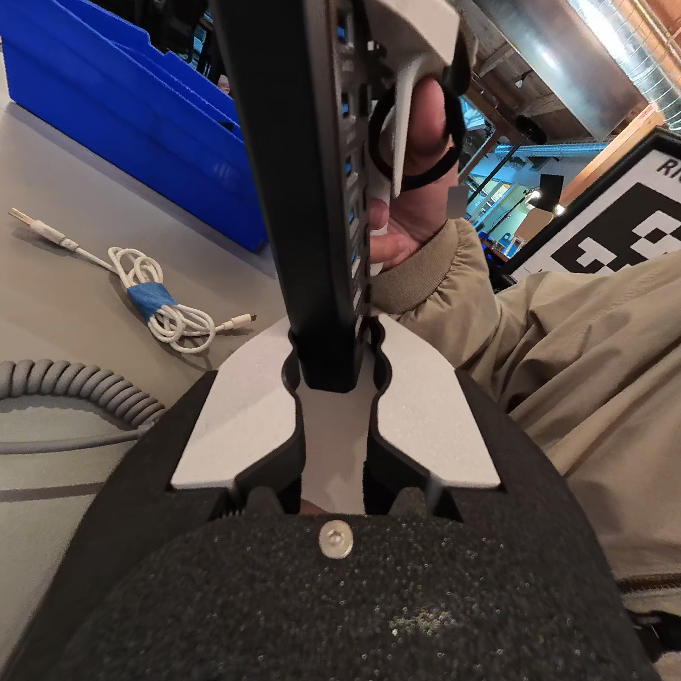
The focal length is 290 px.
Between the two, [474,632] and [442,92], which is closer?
[474,632]

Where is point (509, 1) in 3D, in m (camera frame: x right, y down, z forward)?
(1.627, -3.269, 2.756)

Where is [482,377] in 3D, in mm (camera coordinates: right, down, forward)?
(167, 44, 335)

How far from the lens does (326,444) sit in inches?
8.57

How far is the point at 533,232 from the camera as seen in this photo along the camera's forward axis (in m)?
2.069

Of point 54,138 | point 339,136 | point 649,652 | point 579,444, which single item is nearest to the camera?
point 339,136

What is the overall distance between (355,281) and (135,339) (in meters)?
0.163

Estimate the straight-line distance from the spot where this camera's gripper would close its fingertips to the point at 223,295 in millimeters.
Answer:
168

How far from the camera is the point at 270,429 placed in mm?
73

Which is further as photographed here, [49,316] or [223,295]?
[223,295]

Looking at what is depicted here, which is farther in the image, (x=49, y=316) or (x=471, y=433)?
(x=49, y=316)

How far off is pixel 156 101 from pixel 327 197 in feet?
1.021

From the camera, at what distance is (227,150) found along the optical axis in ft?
0.910

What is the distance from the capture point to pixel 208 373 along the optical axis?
9.1cm

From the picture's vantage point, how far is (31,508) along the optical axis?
11.2cm

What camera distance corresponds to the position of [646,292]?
0.853 ft

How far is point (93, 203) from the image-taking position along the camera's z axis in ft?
0.822

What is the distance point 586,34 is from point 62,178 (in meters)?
4.668

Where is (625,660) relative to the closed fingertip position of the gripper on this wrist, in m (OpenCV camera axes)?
(0.042, 0.055, -0.103)

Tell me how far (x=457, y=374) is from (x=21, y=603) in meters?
0.164

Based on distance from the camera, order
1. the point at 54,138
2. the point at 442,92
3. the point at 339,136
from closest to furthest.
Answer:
1. the point at 339,136
2. the point at 442,92
3. the point at 54,138

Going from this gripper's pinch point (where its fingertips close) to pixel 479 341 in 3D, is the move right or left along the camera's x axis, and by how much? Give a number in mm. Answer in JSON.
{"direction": "right", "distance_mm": 155}

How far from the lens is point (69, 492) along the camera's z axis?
0.120m

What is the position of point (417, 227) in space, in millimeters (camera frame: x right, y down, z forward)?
(57, -83, 209)

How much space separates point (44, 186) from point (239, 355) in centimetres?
27.4

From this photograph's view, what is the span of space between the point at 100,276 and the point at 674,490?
1.399 feet

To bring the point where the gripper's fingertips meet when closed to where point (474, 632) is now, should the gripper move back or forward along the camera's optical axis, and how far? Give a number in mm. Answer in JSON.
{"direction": "back", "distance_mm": 104}
